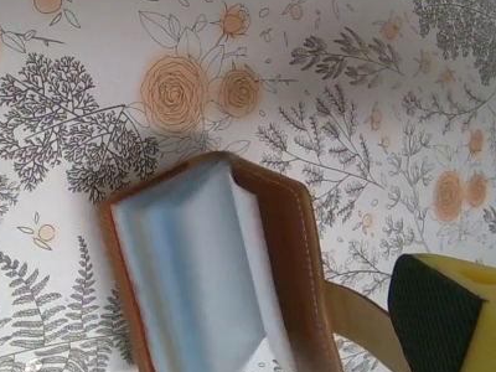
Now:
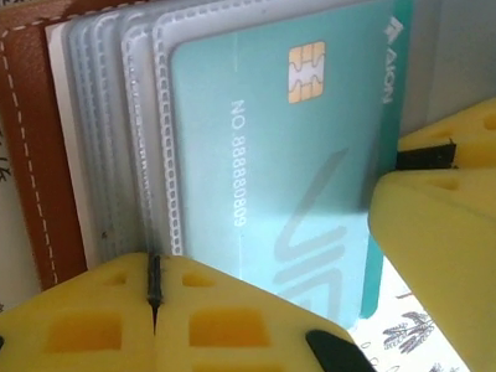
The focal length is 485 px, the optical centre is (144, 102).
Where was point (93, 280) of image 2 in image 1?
moved
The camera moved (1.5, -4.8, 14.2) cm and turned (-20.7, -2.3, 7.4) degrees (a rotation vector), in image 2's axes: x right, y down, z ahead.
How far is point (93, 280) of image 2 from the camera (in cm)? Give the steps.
Match in image 1: it moved, so can't triangulate
Depth by eye ≈ 7.9 cm
